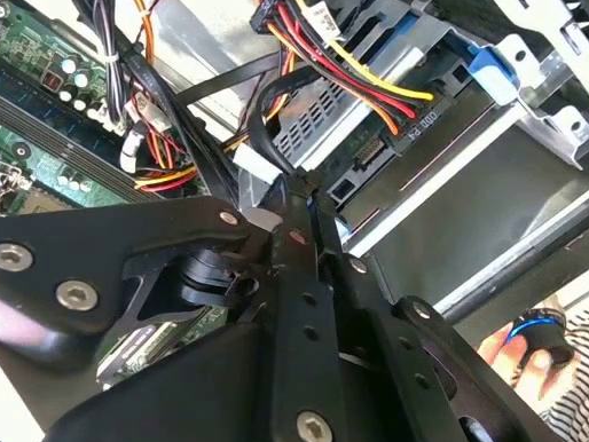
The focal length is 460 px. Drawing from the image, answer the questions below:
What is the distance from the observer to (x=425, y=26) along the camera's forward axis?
6.32 inches

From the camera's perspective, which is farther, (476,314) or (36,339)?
(476,314)

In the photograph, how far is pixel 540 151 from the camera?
8.11 inches

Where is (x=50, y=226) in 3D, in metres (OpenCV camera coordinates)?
(-0.043, 0.001, 0.078)

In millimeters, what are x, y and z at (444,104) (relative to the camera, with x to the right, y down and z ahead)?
(47, -37, 147)

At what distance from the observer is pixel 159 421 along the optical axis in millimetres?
59

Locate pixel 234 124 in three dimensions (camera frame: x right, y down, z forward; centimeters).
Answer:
(-4.1, -6.5, 30.6)

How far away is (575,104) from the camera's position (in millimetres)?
160

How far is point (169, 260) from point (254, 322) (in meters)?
0.024

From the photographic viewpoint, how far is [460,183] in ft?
0.814

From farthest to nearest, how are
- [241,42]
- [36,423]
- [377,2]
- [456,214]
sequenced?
[241,42], [456,214], [377,2], [36,423]

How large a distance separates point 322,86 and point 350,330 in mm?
132

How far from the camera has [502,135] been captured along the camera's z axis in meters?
0.237

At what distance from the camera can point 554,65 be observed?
0.155 m

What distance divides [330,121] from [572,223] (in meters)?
0.097

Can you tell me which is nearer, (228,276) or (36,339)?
(36,339)

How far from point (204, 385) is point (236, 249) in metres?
0.046

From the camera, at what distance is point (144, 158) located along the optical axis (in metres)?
0.243

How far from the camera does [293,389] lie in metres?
0.067

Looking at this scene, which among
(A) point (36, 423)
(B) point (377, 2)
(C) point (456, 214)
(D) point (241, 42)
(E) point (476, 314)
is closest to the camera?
(A) point (36, 423)

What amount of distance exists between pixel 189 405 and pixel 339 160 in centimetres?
12.3

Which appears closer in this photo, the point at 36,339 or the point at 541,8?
the point at 36,339

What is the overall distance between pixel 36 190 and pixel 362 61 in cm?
23.8
